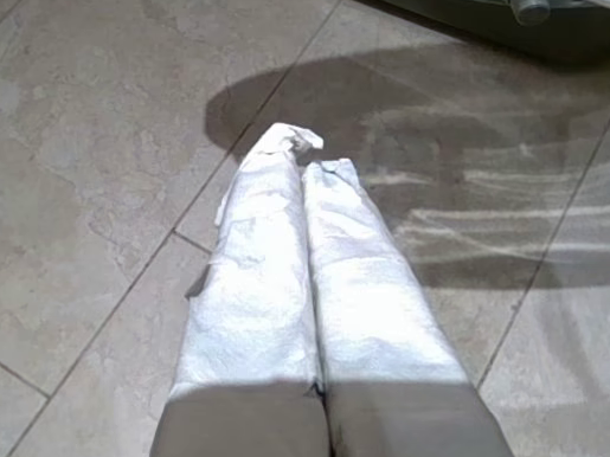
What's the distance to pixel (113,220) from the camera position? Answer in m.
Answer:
About 0.791 meters
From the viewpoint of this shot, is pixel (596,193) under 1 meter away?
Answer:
Yes
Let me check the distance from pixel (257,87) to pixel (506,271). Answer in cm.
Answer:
About 33.0 centimeters
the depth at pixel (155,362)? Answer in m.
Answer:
About 0.727 meters
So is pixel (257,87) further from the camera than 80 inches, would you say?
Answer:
No
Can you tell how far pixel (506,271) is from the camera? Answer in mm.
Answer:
About 781 millimeters
